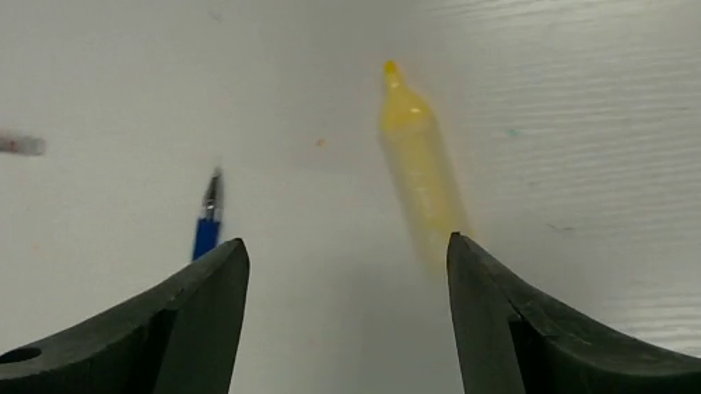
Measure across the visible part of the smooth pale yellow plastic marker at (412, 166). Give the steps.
Real size: about 2.5 cm
Edges: (392, 173), (446, 156)
Size in pixels = sqrt((446 - 392)^2 + (173 - 156)^2) = 57 px
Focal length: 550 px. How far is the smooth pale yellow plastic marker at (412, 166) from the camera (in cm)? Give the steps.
Depth = focal length * real size / size in pixels = 550 * 2.5 / 57 = 24.1 cm
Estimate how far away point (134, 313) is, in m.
0.092
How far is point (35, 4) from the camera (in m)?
0.274
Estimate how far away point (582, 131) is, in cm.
21.2
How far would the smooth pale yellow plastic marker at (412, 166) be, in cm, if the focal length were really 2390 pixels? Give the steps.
Depth = focal length * real size / size in pixels = 2390 * 2.5 / 57 = 104.8 cm
